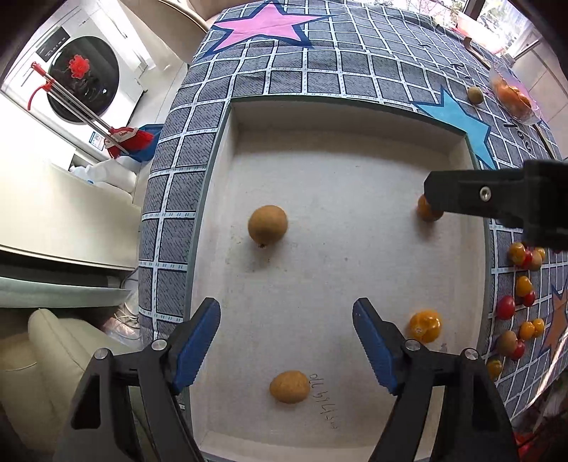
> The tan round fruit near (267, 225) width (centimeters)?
2.7 cm
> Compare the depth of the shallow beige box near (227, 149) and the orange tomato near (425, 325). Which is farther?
The shallow beige box
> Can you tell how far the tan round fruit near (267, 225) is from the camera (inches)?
5.4 in
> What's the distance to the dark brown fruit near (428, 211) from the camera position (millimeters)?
134 mm
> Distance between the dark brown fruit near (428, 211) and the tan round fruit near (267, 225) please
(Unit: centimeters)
11.6 cm
